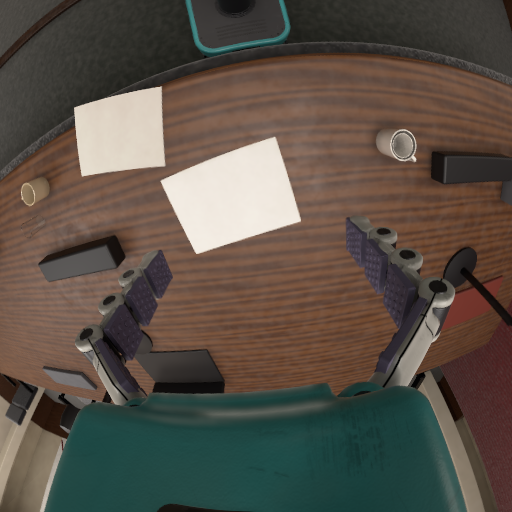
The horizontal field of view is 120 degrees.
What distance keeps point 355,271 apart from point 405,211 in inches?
11.31

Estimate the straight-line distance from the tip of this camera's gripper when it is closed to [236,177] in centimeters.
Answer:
57.2

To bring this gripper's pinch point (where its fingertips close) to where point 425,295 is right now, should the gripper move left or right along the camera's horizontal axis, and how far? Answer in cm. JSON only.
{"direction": "right", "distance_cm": 6.1}

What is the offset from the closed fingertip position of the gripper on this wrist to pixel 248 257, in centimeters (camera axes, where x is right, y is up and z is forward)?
(-2.4, -1.0, 66.5)

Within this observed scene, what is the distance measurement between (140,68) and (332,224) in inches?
56.18

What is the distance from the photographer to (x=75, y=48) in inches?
34.64

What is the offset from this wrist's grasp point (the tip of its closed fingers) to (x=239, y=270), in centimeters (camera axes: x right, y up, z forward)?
(-5.6, -5.5, 69.1)

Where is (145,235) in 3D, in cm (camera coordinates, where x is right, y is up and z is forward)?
(-37.5, 7.0, 76.8)

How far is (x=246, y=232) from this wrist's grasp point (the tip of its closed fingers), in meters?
0.618

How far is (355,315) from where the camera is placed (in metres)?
0.966

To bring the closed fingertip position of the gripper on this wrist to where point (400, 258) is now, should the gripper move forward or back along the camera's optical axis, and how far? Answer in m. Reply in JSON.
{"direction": "back", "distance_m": 0.059}

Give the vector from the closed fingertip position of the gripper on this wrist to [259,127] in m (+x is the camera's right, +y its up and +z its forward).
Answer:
(0.011, 0.348, 0.455)

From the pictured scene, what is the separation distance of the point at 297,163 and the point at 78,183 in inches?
28.82

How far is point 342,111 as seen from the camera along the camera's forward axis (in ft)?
1.883

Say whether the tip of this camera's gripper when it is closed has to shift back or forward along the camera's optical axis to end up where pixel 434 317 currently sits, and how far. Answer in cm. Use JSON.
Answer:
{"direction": "back", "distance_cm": 8.2}

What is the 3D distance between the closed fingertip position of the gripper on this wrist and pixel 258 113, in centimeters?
57.9

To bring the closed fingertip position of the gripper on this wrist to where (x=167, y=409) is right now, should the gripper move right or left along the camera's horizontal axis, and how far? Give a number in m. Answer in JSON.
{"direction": "left", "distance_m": 0.018}

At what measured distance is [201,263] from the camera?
825 mm

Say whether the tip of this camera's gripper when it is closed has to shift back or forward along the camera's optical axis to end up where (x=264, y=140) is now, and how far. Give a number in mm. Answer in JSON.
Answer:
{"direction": "forward", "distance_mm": 470}

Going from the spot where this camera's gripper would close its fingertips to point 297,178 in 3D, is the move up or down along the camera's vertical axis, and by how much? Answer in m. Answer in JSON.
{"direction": "up", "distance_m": 0.222}
